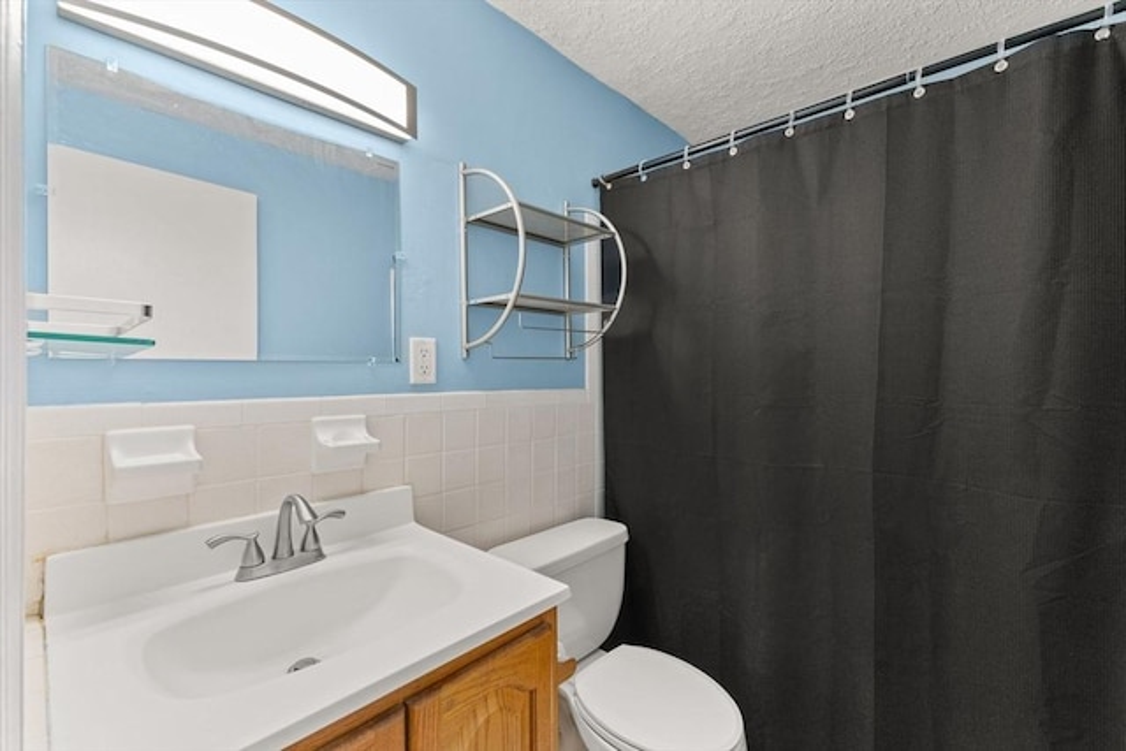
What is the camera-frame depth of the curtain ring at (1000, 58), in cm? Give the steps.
Edge pixels: (1003, 39), (1000, 73)
Actual span parallel to the image plane ≈ 6.8 cm
Span in the image = √((1003 − 1000)² + (73 − 39)²) = 34 px
Focal length ≈ 480 px
Depth = focal length × actual span ÷ span in the image = 480 × 6.8 ÷ 34 = 96.0 cm
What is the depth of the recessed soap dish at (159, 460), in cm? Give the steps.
Edge pixels: (104, 459), (202, 459)
Actual span parallel to the image plane ≈ 16.4 cm
Span in the image = 202 − 104 = 98 px
Depth = focal length × actual span ÷ span in the image = 480 × 16.4 ÷ 98 = 80.3 cm
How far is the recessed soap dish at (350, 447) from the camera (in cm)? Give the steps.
Edge pixels: (312, 443), (380, 443)
Actual span parallel to the image plane ≈ 14.4 cm
Span in the image = 380 − 312 = 68 px
Depth = focal length × actual span ÷ span in the image = 480 × 14.4 ÷ 68 = 101.6 cm
